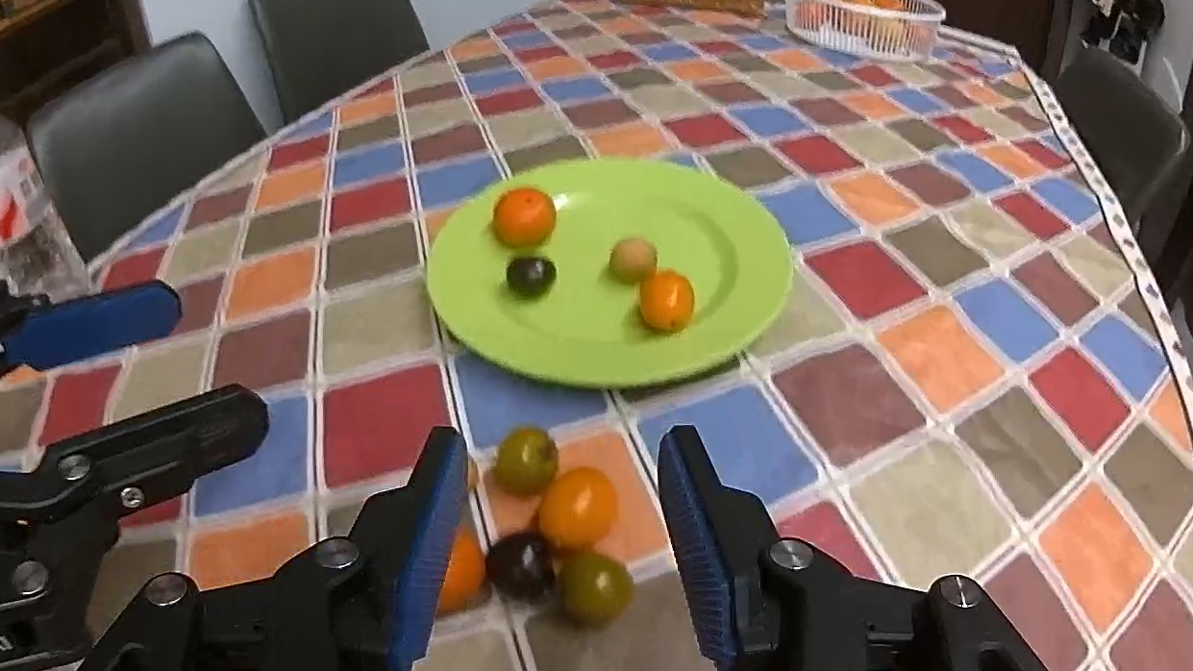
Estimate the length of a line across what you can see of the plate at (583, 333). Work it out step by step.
Real size ≈ 21.4 cm
Opposite edges: (427, 273), (791, 273)
Size in the image = 791 − 427 = 364 px
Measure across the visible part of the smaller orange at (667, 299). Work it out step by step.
Real size ≈ 3.2 cm
Opposite edges: (667, 270), (667, 332)
Size in the image = 332 − 270 = 62 px
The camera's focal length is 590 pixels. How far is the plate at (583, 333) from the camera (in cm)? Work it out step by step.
Depth = focal length × real size / size in the image = 590 × 21.4 / 364 = 34.7 cm
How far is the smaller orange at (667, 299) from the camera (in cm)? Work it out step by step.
Depth = focal length × real size / size in the image = 590 × 3.2 / 62 = 30.5 cm
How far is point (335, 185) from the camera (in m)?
0.491
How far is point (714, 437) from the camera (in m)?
0.266
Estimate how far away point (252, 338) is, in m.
0.339
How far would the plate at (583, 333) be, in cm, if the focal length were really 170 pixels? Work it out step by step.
Depth = focal length × real size / size in the image = 170 × 21.4 / 364 = 10.0 cm
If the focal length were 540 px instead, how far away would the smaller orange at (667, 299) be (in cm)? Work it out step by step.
Depth = focal length × real size / size in the image = 540 × 3.2 / 62 = 27.9 cm
